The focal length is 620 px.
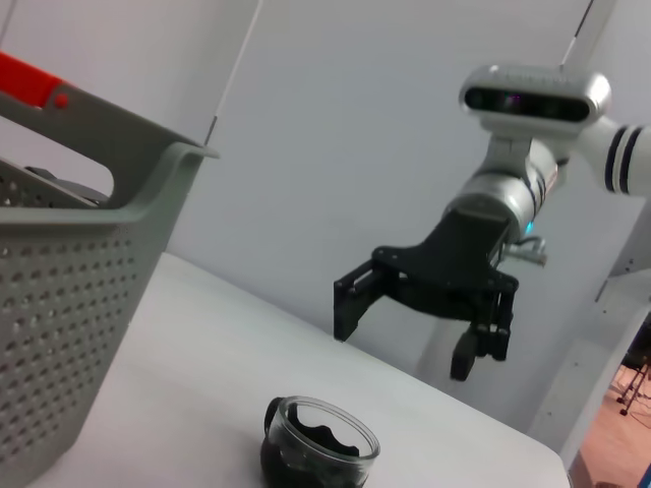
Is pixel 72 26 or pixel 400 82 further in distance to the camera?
pixel 400 82

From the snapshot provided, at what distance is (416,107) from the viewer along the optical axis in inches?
32.15

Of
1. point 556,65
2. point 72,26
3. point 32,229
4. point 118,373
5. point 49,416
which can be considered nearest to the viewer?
point 32,229

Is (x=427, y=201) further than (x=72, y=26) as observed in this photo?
Yes

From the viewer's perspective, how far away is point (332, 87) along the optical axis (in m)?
0.83

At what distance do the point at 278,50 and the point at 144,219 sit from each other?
24.09 inches

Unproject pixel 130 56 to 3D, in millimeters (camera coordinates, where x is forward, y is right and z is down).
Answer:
(659, -198, -203)

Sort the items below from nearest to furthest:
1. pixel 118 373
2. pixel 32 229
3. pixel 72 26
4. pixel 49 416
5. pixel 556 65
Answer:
pixel 32 229, pixel 49 416, pixel 118 373, pixel 72 26, pixel 556 65

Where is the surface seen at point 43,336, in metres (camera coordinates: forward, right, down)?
(0.266, -0.117, 0.037)

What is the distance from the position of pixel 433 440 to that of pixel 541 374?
0.29 metres

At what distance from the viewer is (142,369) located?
0.50 metres

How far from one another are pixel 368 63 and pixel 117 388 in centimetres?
54.9

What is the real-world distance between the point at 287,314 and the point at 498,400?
0.31 m

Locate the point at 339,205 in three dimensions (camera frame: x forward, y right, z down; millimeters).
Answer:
(847, 28, -58)

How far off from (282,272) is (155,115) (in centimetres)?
27.1

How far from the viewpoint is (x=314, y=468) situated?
1.288 feet

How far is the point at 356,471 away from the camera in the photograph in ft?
1.32

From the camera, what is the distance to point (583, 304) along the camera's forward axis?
82.3 cm

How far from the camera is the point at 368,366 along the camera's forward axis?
76.1 centimetres

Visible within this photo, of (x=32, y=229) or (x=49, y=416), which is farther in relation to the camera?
(x=49, y=416)

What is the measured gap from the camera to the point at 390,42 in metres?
0.81

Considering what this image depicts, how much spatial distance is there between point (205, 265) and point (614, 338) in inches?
34.72

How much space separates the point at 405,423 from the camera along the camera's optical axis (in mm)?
626
